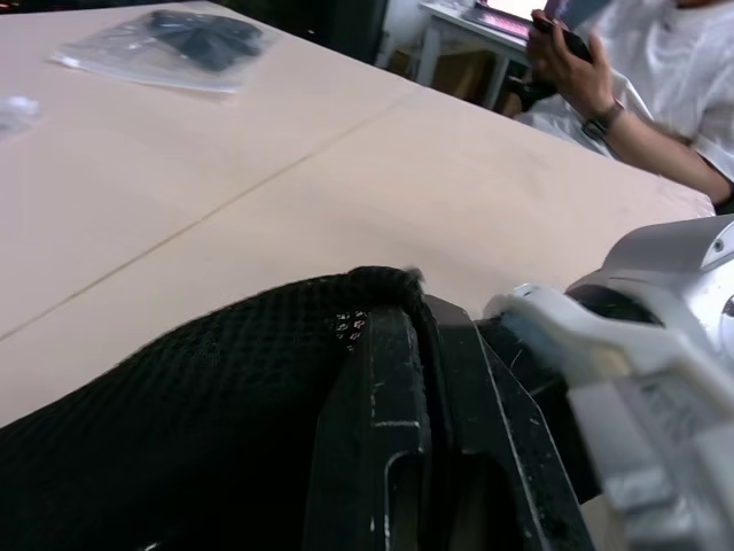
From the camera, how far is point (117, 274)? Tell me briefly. 25.9 cm.
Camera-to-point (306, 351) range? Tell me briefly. Close to 9.6 cm.
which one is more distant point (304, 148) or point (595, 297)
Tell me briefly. Point (304, 148).
